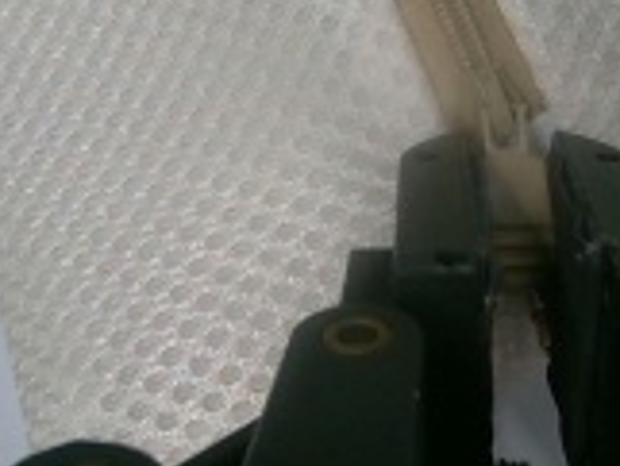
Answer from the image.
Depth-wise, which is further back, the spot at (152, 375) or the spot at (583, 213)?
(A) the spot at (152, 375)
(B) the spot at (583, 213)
(A)
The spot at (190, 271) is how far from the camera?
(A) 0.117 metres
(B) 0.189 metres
(A)
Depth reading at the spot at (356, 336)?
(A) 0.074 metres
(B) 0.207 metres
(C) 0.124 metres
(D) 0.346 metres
(A)
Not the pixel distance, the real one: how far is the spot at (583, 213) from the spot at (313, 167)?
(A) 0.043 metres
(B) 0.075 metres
(A)
